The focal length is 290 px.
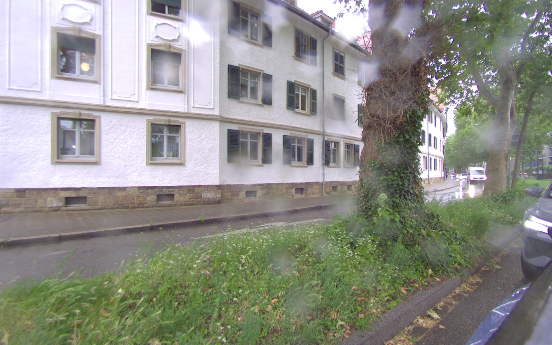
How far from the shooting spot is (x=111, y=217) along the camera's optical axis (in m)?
9.16

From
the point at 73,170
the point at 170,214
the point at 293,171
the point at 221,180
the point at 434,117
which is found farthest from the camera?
the point at 434,117

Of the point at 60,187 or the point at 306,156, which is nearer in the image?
the point at 60,187

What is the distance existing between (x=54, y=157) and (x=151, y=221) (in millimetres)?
5148

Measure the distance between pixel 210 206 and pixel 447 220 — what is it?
8.76 m

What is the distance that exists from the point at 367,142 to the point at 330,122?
13566 mm

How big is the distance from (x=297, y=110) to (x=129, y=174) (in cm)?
917

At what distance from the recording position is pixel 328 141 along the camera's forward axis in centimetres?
1796

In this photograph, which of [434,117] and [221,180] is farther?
[434,117]

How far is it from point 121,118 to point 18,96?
10.5 ft

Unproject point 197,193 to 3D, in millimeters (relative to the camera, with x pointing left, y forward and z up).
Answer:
(3255, 12347, -987)

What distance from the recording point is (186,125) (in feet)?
40.3

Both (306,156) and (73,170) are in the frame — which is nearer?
(73,170)

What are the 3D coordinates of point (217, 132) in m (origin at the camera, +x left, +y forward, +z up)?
(2.46, 12.79, 1.56)

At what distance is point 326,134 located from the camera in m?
17.9

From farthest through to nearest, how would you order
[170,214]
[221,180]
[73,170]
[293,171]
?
1. [293,171]
2. [221,180]
3. [73,170]
4. [170,214]

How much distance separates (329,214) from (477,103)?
47.3 feet

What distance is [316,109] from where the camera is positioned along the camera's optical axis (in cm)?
1725

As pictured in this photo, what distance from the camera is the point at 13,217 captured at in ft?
30.2

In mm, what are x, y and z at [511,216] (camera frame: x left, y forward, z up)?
(-5846, 6993, -1123)

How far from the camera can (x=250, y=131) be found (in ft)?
46.9

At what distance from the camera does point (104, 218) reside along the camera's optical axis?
8962 millimetres

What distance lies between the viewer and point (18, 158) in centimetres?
992
